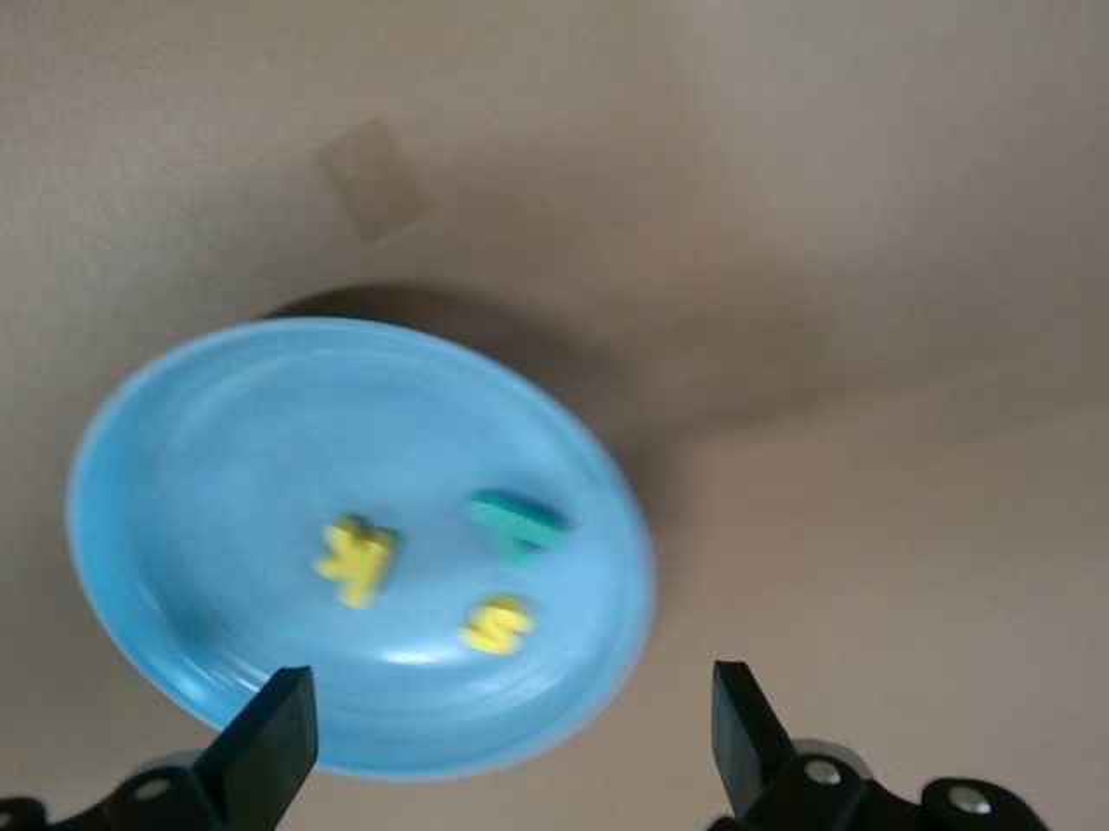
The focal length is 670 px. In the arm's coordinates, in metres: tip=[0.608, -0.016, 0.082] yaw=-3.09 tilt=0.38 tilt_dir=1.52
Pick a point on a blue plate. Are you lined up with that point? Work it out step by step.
Blue plate: pixel (260, 433)
Where the gripper would land: (538, 495)
Offset right in the picture ≈ -0.094 m
Offset up in the picture ≈ 0.027 m
Picture right, in the arm's axes = (cos(yaw), sin(yaw)) = (cos(-3.09), sin(-3.09)) = (-0.999, -0.052)
Picture up, in the arm's axes = (-sin(yaw), cos(yaw)) = (0.052, -0.999)
Move = offset right · picture right + offset up · picture up = -0.094 · (-0.999, -0.052) + 0.027 · (0.052, -0.999) = (0.095, -0.022) m
Goal = tip + move = (0.608, -0.016) + (0.095, -0.022) = (0.703, -0.038) m
Length of the move = √(0.095² + (-0.022)²) = 0.098 m
Lined up (within 0.02 m)? 0.098 ≥ 0.02, so no
